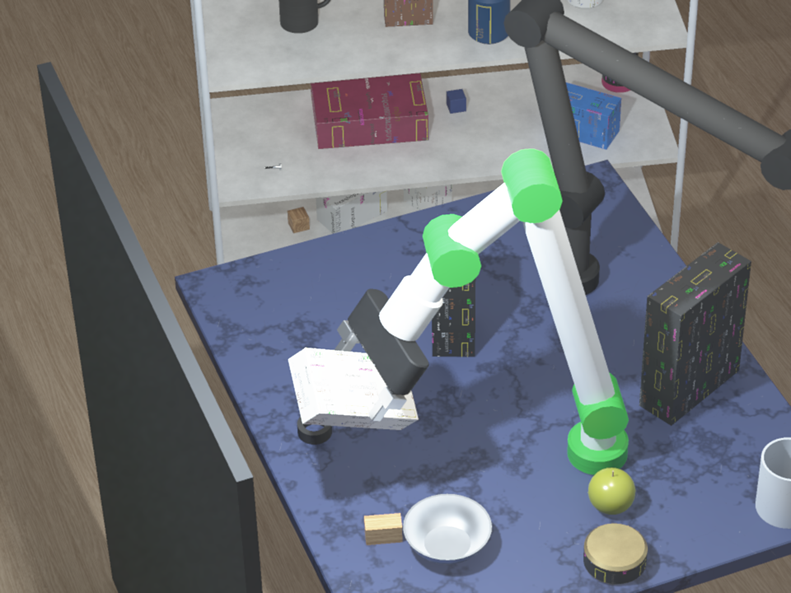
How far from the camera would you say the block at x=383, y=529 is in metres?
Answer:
around 3.22 metres
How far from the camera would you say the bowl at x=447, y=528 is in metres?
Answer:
around 3.25 metres
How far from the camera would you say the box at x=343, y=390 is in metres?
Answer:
around 3.16 metres
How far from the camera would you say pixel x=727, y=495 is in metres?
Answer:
around 3.30 metres
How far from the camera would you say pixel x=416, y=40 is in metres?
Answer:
around 4.27 metres
